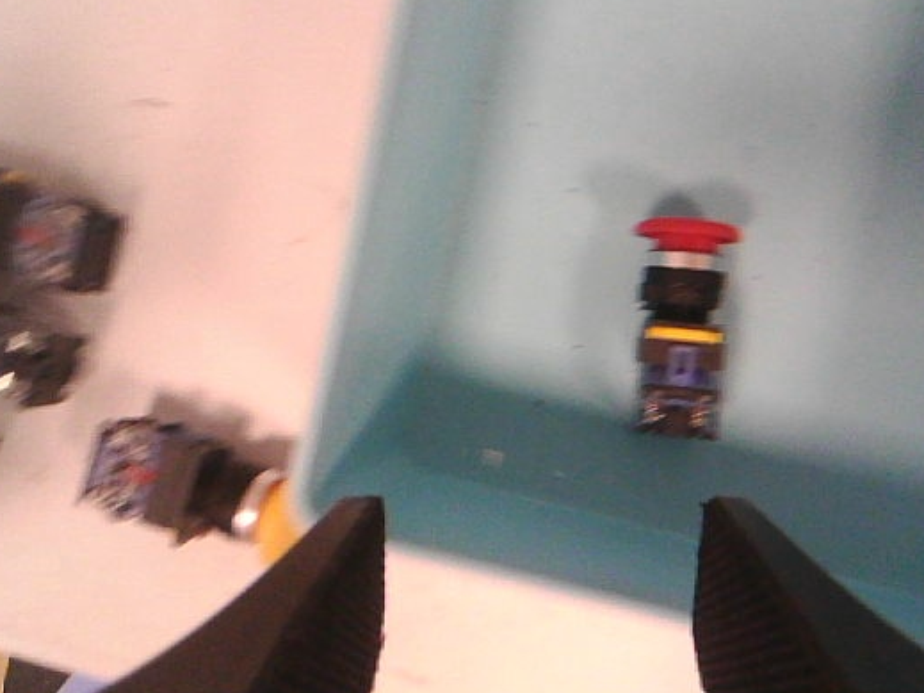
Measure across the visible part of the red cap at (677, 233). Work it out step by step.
True size ~ 3.6 cm
Opposite edges: (636, 231), (739, 238)
Size in the image = sqrt((739 - 636)**2 + (238 - 231)**2) = 103 px
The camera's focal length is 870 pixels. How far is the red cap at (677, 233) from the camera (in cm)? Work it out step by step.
Distance = focal length * true size / size in the image = 870 * 3.6 / 103 = 30.4 cm
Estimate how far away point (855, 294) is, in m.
0.34
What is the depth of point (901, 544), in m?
0.34
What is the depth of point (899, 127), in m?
0.34
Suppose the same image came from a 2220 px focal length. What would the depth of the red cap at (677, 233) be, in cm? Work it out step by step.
Distance = focal length * true size / size in the image = 2220 * 3.6 / 103 = 77.6 cm
